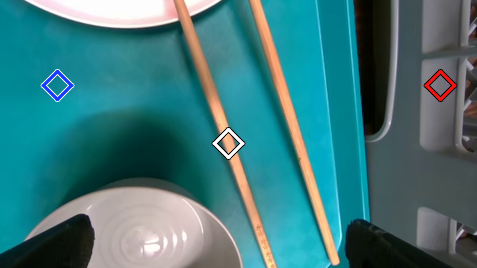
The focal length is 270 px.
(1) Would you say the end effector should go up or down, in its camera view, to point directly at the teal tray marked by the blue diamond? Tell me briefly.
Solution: Direction: up.
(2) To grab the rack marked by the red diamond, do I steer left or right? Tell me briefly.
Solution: Looks like right.
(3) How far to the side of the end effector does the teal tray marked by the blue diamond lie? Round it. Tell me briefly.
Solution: Roughly 4 inches left.
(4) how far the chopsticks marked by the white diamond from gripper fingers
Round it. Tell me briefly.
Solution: 3 inches away.
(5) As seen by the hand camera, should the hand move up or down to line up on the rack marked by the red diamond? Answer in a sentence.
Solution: The gripper should go up.
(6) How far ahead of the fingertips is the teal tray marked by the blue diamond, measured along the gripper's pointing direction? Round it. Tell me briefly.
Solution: Around 3 inches forward.
